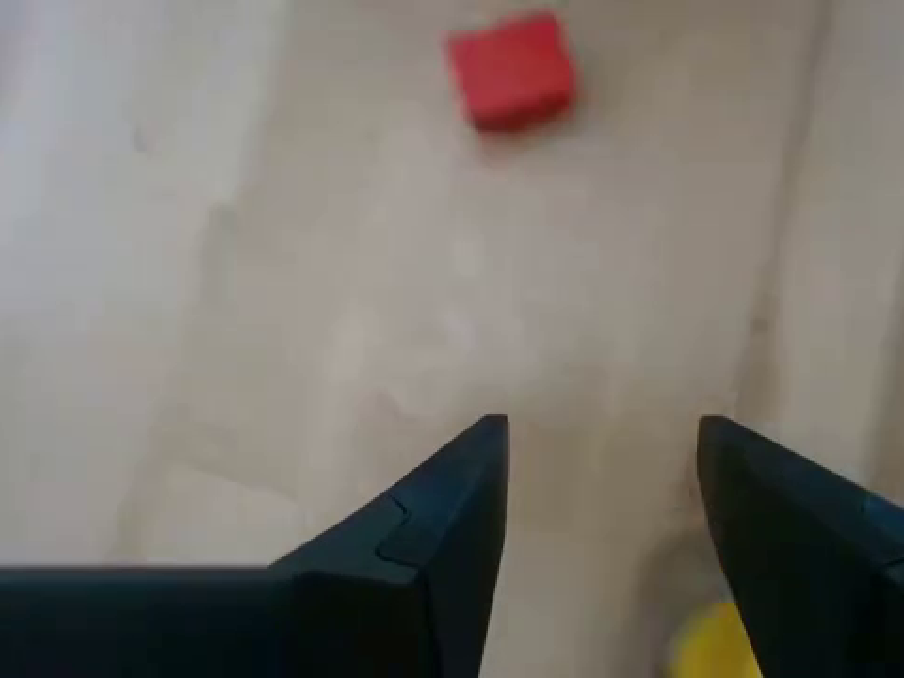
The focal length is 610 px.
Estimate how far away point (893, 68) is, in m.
0.216
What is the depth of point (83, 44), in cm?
22.2
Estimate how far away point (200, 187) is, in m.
0.217
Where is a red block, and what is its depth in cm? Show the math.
Pixel: (511, 64)
Edges: (459, 89), (567, 57)
Size in pixels = √((567 − 459)² + (89 − 57)²) = 113 px
Real size ≈ 3.7 cm
Depth = focal length × real size ÷ size in pixels = 610 × 3.7 ÷ 113 = 20.0 cm
